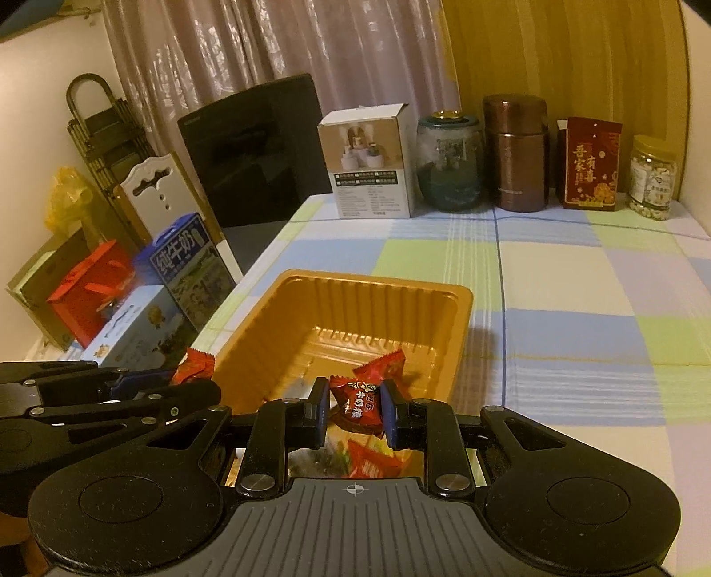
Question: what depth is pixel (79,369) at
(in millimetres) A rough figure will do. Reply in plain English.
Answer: Estimated at 145 millimetres.

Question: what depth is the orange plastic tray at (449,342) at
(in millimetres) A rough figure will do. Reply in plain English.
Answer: Estimated at 262 millimetres.

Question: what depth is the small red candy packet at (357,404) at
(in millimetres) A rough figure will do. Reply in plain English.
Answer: Estimated at 122 millimetres.

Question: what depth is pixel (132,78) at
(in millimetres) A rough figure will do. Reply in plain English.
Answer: Estimated at 1357 millimetres.

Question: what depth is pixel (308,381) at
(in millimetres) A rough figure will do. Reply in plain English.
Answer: Estimated at 340 millimetres.

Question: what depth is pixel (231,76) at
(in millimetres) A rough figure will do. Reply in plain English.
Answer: Estimated at 1266 millimetres.

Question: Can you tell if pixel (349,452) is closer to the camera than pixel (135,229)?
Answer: Yes

